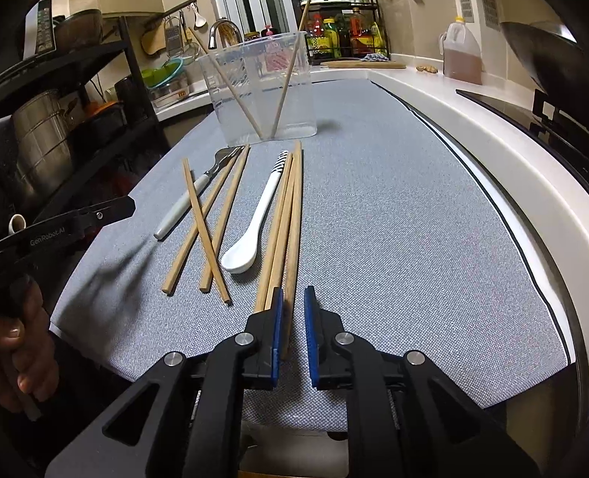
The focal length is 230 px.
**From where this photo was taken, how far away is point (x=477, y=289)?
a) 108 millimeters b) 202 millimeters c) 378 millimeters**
a

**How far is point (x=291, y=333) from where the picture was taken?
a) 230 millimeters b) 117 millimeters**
b

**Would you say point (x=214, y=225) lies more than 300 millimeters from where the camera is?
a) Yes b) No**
b

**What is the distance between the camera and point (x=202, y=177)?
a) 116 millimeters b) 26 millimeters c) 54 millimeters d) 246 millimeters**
d

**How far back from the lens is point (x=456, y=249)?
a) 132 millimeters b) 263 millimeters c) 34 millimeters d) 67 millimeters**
a

